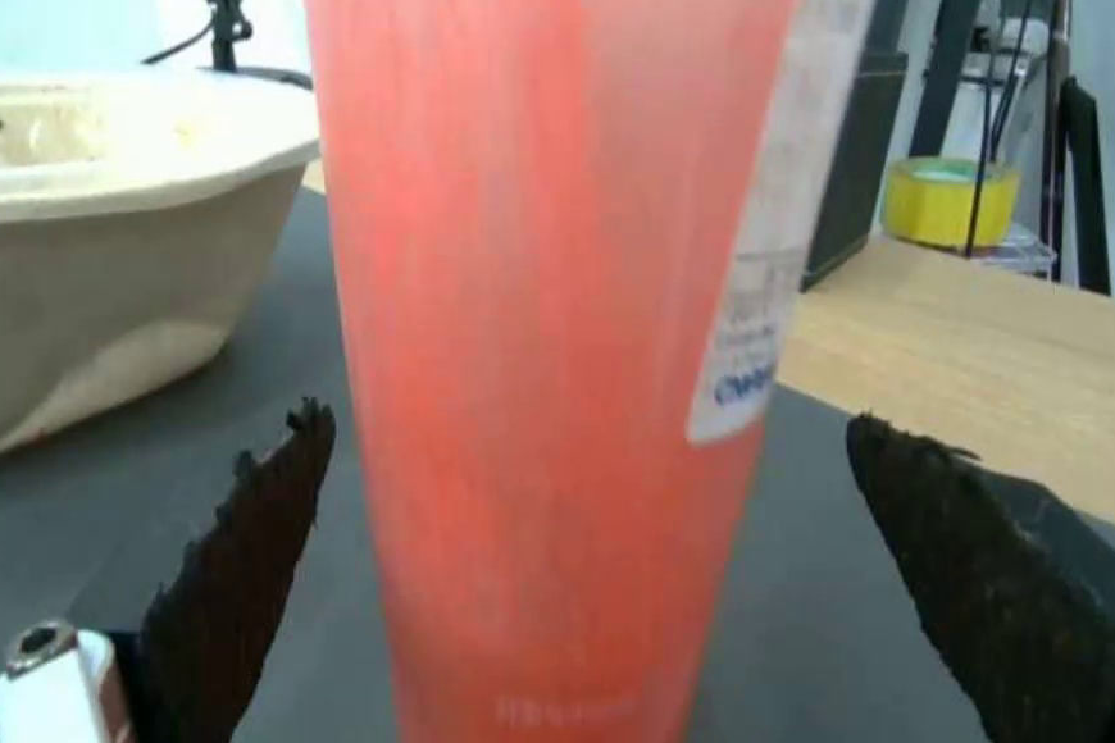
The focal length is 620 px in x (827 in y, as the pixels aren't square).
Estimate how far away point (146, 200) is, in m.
0.163
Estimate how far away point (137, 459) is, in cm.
20.0
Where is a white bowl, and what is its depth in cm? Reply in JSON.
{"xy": [105, 212], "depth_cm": 15.6}
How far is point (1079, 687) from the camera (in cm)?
7.5
